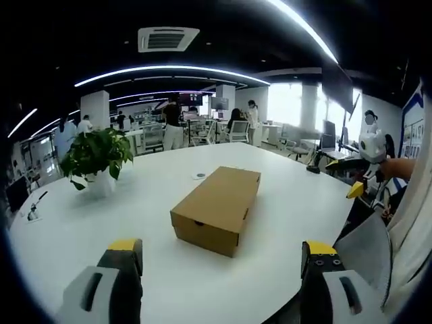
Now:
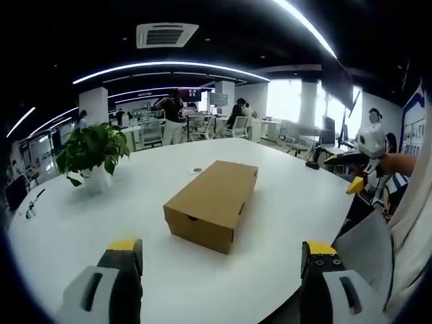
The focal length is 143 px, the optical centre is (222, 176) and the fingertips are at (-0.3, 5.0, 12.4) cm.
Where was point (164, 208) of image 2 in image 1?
[170, 213]
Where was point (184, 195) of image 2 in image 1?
[190, 201]
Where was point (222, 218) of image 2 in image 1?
[227, 223]
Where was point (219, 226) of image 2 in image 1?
[224, 230]
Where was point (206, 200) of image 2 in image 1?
[212, 206]
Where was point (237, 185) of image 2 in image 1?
[241, 191]
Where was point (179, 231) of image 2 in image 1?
[185, 235]
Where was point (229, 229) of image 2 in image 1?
[235, 233]
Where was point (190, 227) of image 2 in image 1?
[196, 232]
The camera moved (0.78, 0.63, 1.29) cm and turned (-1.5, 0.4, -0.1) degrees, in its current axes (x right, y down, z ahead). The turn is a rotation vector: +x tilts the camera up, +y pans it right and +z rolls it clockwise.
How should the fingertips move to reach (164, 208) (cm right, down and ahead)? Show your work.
Same point in image 1: (170, 213)
Lens distortion: small
Corrected for the turn = (170, 213) rotated by (1.5, -0.4, 0.1) degrees = (169, 209)
Shift in x = 169 − 164 = 5 px, too small to triangulate
Estimated depth ≈ 28.1 cm
Right of the camera ≈ -12.5 cm
Down from the camera ≈ 6.8 cm
From the fingertips = (right, down, depth) − fingertips = (-12.5, 6.8, 28.1) − (-0.3, 5.0, 12.4) = (-12.2, 1.8, 15.7) cm
Is that point where the fingertips would close? no
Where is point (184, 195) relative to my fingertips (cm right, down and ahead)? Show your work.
Same point in image 1: (190, 201)
Lens distortion: small
Corrected for the turn = (190, 201) rotated by (1.5, -0.4, 0.1) degrees = (189, 197)
Shift in x = 189 − 184 = 5 px, too small to triangulate
Estimated depth ≈ 31.9 cm
Right of the camera ≈ -8.8 cm
Down from the camera ≈ 4.4 cm
From the fingertips = (right, down, depth) − fingertips = (-8.8, 4.4, 31.9) − (-0.3, 5.0, 12.4) = (-8.5, -0.6, 19.5) cm
Is that point where the fingertips would close? no
